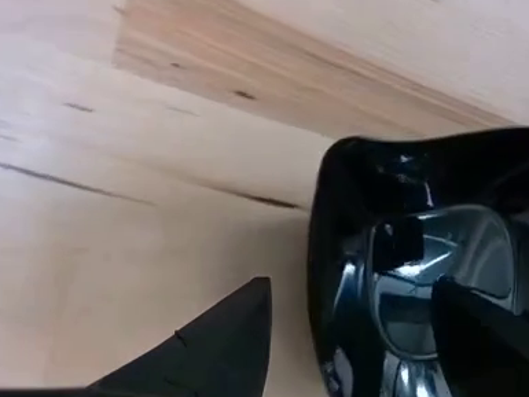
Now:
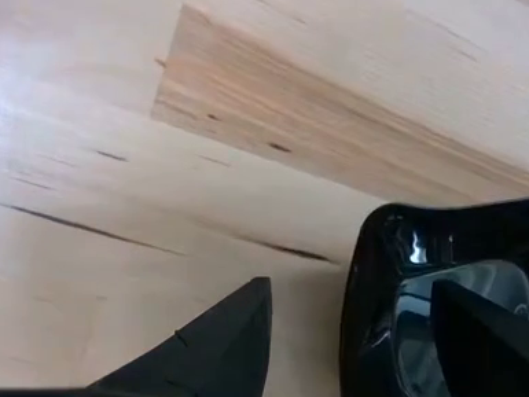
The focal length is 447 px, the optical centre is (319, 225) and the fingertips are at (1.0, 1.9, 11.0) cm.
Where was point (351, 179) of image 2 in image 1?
[318, 126]
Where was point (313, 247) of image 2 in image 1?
[283, 195]
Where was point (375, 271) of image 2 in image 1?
[340, 211]
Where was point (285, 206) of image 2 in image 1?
[252, 154]
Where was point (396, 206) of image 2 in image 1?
[356, 140]
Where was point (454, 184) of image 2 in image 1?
[423, 128]
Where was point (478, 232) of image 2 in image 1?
[445, 169]
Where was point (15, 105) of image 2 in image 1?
out of view
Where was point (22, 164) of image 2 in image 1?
out of view
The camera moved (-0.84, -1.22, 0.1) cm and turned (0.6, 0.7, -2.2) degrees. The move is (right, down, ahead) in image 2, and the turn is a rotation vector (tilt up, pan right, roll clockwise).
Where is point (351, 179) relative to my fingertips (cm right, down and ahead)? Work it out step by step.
Same point in image 1: (318, 126)
Lens distortion: small
With the camera's turn undone = (318, 126) rotated by (-0.6, -0.7, 2.2) degrees = (316, 131)
Shift in y = 131 - 179 = -48 px
Pixels from centre = 131 - 225 = -94 px
Depth = (focal length * move down - pixels from centre * move ahead) / shift = (447 * (-1.22) - (-94) * 0.1) / (-48) = (-545.34 - (-9.4)) / (-48) = -535.94 / (-48) = 11.2 cm
Right of the camera = (x - centre x) * depth / focal length = (351 - 319) * 11.2 / 447 = 0.8 cm
Down from the camera = (y - centre y) * depth / focal length = (179 - 225) * 11.2 / 447 = -1.2 cm
From the fingertips = (right, down, depth) - fingertips = (0.8, -1.2, 11.2) - (1.0, 1.9, 11.0) = (-0.2, -3.1, 0.2) cm
Is that point where the fingertips would close? no
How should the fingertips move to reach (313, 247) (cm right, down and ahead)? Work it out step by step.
Same point in image 1: (283, 195)
Lens distortion: small
With the camera's turn undone = (283, 195) rotated by (-0.6, -0.7, 2.2) degrees = (279, 198)
Shift in y = 198 - 247 = -49 px
Pixels from centre = 198 - 225 = -27 px
Depth = (focal length * move down - pixels from centre * move ahead) / shift = (447 * (-1.22) - (-27) * 0.1) / (-49) = (-545.34 - (-2.7)) / (-49) = -542.64 / (-49) = 11.1 cm
Right of the camera = (x - centre x) * depth / focal length = (313 - 319) * 11.1 / 447 = -0.1 cm
Down from the camera = (y - centre y) * depth / focal length = (247 - 225) * 11.1 / 447 = 0.5 cm
From the fingertips = (right, down, depth) - fingertips = (-0.1, 0.5, 11.1) - (1.0, 1.9, 11.0) = (-1.1, -1.4, 0.1) cm
Is that point where the fingertips would close? maybe
